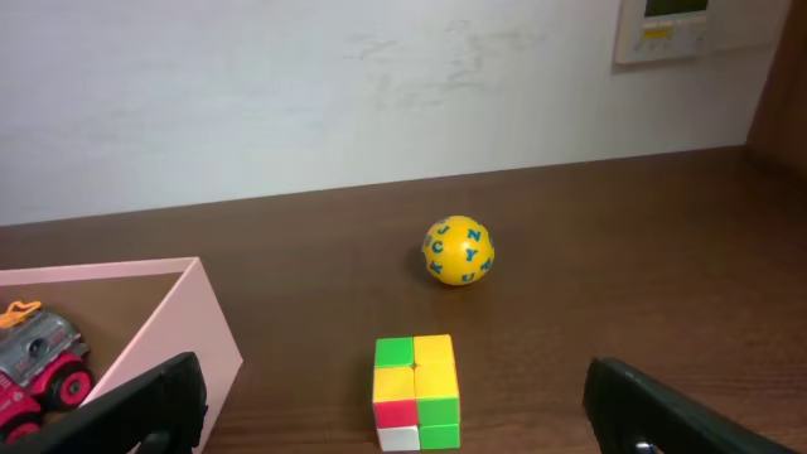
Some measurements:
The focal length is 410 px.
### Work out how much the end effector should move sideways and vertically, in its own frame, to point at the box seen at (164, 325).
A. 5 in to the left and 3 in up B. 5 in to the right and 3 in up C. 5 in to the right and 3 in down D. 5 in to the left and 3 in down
D

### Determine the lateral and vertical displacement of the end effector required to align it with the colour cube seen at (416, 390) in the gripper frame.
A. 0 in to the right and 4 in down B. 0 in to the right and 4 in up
A

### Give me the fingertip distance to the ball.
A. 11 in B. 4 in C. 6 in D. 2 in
A

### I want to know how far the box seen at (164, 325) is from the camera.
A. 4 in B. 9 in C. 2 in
B

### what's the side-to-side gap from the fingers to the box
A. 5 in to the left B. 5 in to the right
A

